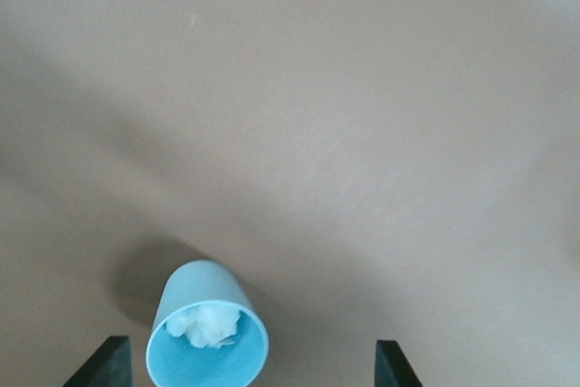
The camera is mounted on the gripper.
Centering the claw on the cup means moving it 5 cm to the left and 6 cm down.
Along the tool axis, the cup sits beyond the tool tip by 11 cm.
